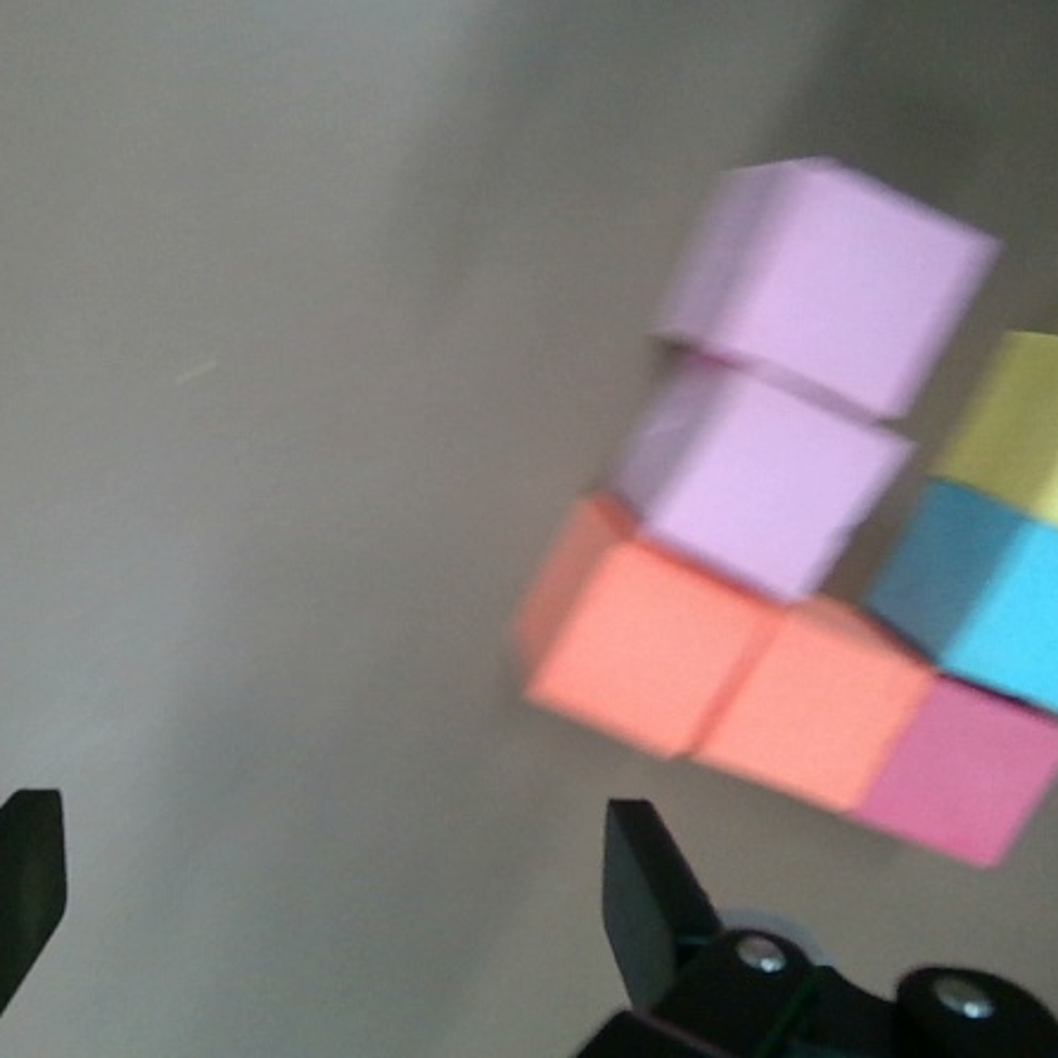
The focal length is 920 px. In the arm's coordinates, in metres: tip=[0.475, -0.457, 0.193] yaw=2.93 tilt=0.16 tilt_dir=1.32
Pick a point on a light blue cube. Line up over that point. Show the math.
Light blue cube: at (1021, 608)
Spot straight below the gripper: (370, 535)
Offset right in the image ≈ 0.219 m
Offset up in the image ≈ -0.013 m
Image right, in the arm's axes = (cos(yaw), sin(yaw)) = (cos(2.93), sin(2.93)) = (-0.978, 0.210)
Image up, in the arm's axes = (-sin(yaw), cos(yaw)) = (-0.210, -0.978)
Move = offset right × image right + offset up × image up = 0.219 × (-0.978, 0.210) + (-0.013) × (-0.210, -0.978) = (-0.211, 0.059) m
Target = tip + move = (0.475, -0.457) + (-0.211, 0.059) = (0.264, -0.398) m
Length of the move = √((-0.211)² + 0.059²) = 0.219 m
Lined up to begin with (within 0.02 m)? 0.219 ≥ 0.02, so no
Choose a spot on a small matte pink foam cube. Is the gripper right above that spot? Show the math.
Small matte pink foam cube: at (821, 276)
Spot straight below the gripper: (370, 535)
Offset right in the image ≈ 0.140 m
Offset up in the image ≈ 0.097 m
Image right, in the arm's axes = (cos(yaw), sin(yaw)) = (cos(2.93), sin(2.93)) = (-0.978, 0.210)
Image up, in the arm's axes = (-sin(yaw), cos(yaw)) = (-0.210, -0.978)
Move = offset right × image right + offset up × image up = 0.140 × (-0.978, 0.210) + 0.097 × (-0.210, -0.978) = (-0.157, -0.065) m
Target = tip + move = (0.475, -0.457) + (-0.157, -0.065) = (0.318, -0.522) m
Length of the move = √((-0.157)² + (-0.065)²) = 0.170 m
Lined up (within 0.02 m)? 0.170 ≥ 0.02, so no
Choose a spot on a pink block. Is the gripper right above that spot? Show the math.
Pink block: at (980, 755)
Spot straight below the gripper: (370, 535)
Offset right in the image ≈ 0.214 m
Offset up in the image ≈ -0.069 m
Image right, in the arm's axes = (cos(yaw), sin(yaw)) = (cos(2.93), sin(2.93)) = (-0.978, 0.210)
Image up, in the arm's axes = (-sin(yaw), cos(yaw)) = (-0.210, -0.978)
Move = offset right × image right + offset up × image up = 0.214 × (-0.978, 0.210) + (-0.069) × (-0.210, -0.978) = (-0.195, 0.112) m
Target = tip + move = (0.475, -0.457) + (-0.195, 0.112) = (0.280, -0.345) m
Length of the move = √((-0.195)² + 0.112²) = 0.225 m
Lined up (within 0.02 m)? 0.225 ≥ 0.02, so no
